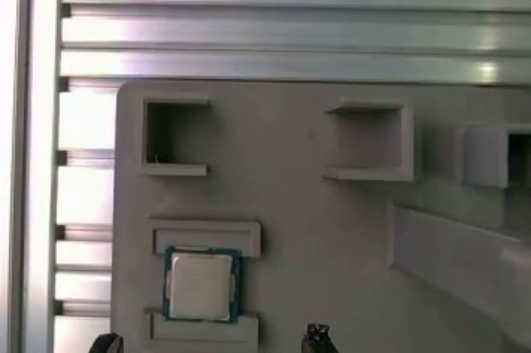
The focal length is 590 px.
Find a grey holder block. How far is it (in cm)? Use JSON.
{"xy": [170, 233], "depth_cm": 30.0}
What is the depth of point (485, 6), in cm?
31.5
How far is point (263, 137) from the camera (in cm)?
30.9
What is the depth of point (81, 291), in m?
0.32
